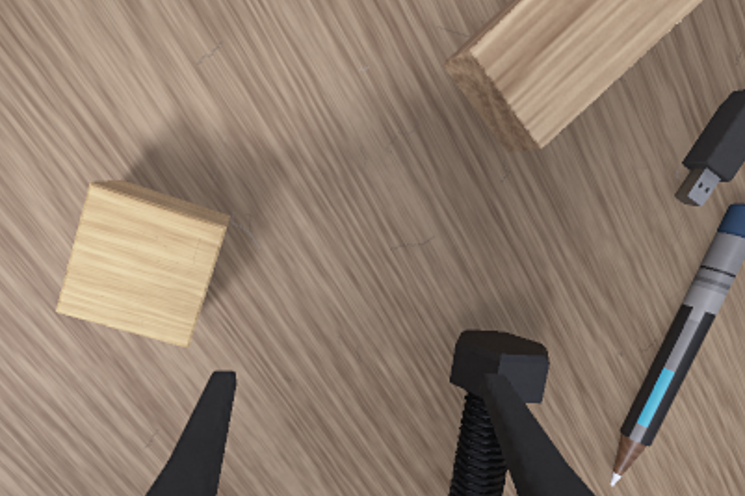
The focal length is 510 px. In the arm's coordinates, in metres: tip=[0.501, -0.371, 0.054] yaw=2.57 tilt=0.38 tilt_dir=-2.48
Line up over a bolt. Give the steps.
Bolt: at (478, 435)
Spot straight below the gripper: (310, 291)
Offset right in the picture ~ 0.059 m
Offset up in the picture ~ -0.049 m
Picture right, in the arm's axes = (cos(yaw), sin(yaw)) = (cos(2.57), sin(2.57)) = (-0.841, 0.541)
Picture up, in the arm's axes = (-sin(yaw), cos(yaw)) = (-0.541, -0.841)
Move = offset right * picture right + offset up * picture up = 0.059 * (-0.841, 0.541) + (-0.049) * (-0.541, -0.841) = (-0.023, 0.073) m
Goal = tip + move = (0.501, -0.371) + (-0.023, 0.073) = (0.478, -0.298) m
Distance to move = sqrt((-0.023)**2 + 0.073**2) = 0.077 m
Lined up already (within 0.02 m)? 0.077 >= 0.02, so no
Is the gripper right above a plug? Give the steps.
Plug: at (725, 143)
Spot straight below the gripper: (310, 291)
Offset right in the picture ~ 0.147 m
Offset up in the picture ~ 0.056 m
Picture right, in the arm's axes = (cos(yaw), sin(yaw)) = (cos(2.57), sin(2.57)) = (-0.841, 0.541)
Picture up, in the arm's axes = (-sin(yaw), cos(yaw)) = (-0.541, -0.841)
Move = offset right * picture right + offset up * picture up = 0.147 * (-0.841, 0.541) + 0.056 * (-0.541, -0.841) = (-0.154, 0.032) m
Goal = tip + move = (0.501, -0.371) + (-0.154, 0.032) = (0.347, -0.339) m
Distance to move = sqrt((-0.154)**2 + 0.032**2) = 0.157 m
Lined up (within 0.02 m)? 0.157 >= 0.02, so no
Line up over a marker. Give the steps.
Marker: at (688, 331)
Spot straight below the gripper: (310, 291)
Offset right in the picture ~ 0.149 m
Offset up in the picture ~ -0.016 m
Picture right, in the arm's axes = (cos(yaw), sin(yaw)) = (cos(2.57), sin(2.57)) = (-0.841, 0.541)
Picture up, in the arm's axes = (-sin(yaw), cos(yaw)) = (-0.541, -0.841)
Move = offset right * picture right + offset up * picture up = 0.149 * (-0.841, 0.541) + (-0.016) * (-0.541, -0.841) = (-0.117, 0.094) m
Goal = tip + move = (0.501, -0.371) + (-0.117, 0.094) = (0.384, -0.277) m
Distance to move = sqrt((-0.117)**2 + 0.094**2) = 0.150 m
Lined up already (within 0.02 m)? 0.150 >= 0.02, so no
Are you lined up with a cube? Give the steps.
Cube: at (142, 261)
Spot straight below the gripper: (310, 291)
Offset right in the picture ~ -0.051 m
Offset up in the picture ~ 0.018 m
Picture right, in the arm's axes = (cos(yaw), sin(yaw)) = (cos(2.57), sin(2.57)) = (-0.841, 0.541)
Picture up, in the arm's axes = (-sin(yaw), cos(yaw)) = (-0.541, -0.841)
Move = offset right * picture right + offset up * picture up = -0.051 * (-0.841, 0.541) + 0.018 * (-0.541, -0.841) = (0.033, -0.043) m
Goal = tip + move = (0.501, -0.371) + (0.033, -0.043) = (0.534, -0.414) m
Distance to move = sqrt(0.033**2 + (-0.043)**2) = 0.054 m
Lined up (within 0.02 m)? 0.054 >= 0.02, so no
